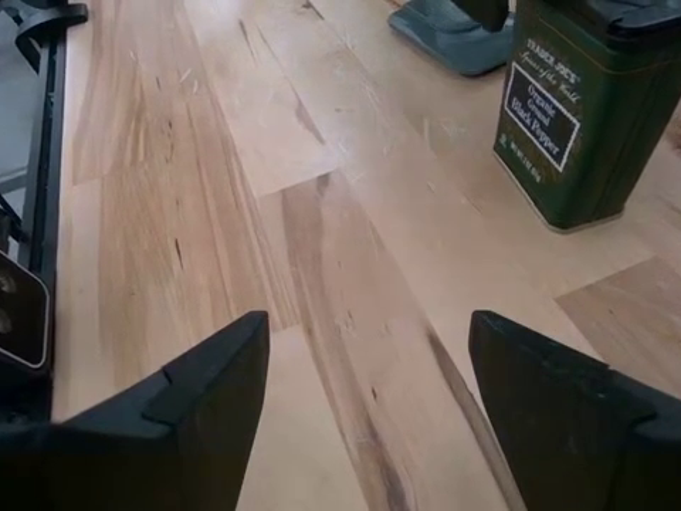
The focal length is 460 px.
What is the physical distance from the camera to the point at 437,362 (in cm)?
15.8

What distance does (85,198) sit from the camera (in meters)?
0.24

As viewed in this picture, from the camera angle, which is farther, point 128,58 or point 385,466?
point 128,58

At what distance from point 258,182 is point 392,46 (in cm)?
13.1

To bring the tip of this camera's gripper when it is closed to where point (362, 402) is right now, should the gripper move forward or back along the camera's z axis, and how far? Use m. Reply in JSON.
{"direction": "forward", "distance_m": 0.044}

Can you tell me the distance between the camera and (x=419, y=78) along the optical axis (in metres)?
0.26

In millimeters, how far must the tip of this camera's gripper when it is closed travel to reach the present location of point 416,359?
56

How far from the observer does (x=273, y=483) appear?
141 millimetres

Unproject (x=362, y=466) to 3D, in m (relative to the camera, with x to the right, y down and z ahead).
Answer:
(0.007, 0.065, 0.141)

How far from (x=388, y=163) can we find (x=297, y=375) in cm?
11.1

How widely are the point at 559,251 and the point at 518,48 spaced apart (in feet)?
0.25

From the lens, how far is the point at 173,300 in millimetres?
189

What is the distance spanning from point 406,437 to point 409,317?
4.3cm

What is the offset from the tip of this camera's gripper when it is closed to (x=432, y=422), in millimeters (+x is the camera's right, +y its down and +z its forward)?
(20, 35, 37)

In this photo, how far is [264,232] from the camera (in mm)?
205

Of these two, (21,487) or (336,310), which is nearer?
(21,487)

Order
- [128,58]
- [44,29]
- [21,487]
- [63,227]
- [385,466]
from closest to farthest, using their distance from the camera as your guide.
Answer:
[21,487] → [385,466] → [63,227] → [128,58] → [44,29]

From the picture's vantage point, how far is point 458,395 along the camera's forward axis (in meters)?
0.15

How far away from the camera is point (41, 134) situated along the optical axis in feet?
0.92

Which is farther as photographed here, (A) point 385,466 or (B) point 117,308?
(B) point 117,308

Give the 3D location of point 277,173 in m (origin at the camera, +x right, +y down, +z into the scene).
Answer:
(-0.031, -0.041, 0.228)

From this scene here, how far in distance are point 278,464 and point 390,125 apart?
0.553ft

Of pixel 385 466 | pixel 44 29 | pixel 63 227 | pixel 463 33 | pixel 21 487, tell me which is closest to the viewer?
pixel 21 487

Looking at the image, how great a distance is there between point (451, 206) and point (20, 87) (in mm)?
2210

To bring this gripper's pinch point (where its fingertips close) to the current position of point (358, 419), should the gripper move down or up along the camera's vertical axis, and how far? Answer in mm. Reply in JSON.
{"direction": "down", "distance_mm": 35}

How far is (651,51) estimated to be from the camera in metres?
0.13

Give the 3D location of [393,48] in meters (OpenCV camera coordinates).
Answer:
(0.033, -0.126, 0.280)
